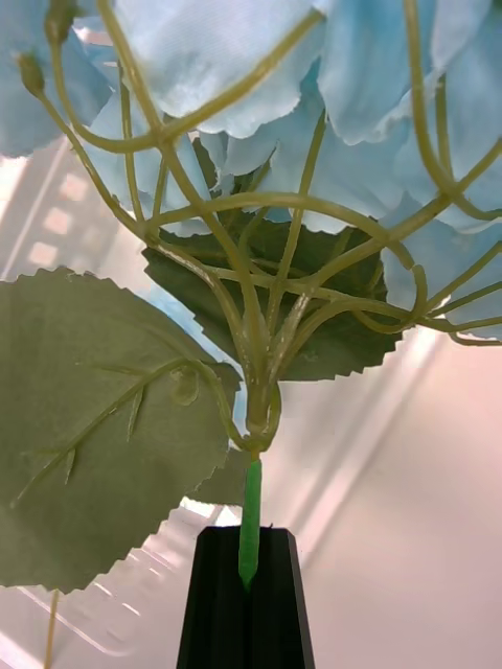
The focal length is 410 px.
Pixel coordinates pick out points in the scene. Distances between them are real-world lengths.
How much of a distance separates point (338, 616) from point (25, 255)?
0.384 m

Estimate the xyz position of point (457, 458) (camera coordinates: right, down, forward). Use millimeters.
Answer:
(152, 90, 296)

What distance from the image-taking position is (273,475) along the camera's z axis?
31.5cm

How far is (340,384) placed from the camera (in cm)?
30.6

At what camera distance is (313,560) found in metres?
0.315

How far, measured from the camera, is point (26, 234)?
0.335 metres

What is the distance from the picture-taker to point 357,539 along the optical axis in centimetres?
30.9

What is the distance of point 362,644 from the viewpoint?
1.012 feet

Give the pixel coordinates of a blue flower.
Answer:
(315, 116)

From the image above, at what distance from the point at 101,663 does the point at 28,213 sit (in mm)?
324

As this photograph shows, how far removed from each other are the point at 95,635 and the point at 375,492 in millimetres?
214

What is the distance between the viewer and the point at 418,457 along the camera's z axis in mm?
301

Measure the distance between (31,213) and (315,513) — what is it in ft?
1.072

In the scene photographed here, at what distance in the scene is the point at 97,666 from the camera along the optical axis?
0.252m

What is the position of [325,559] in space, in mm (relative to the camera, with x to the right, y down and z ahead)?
(59, 174, 314)
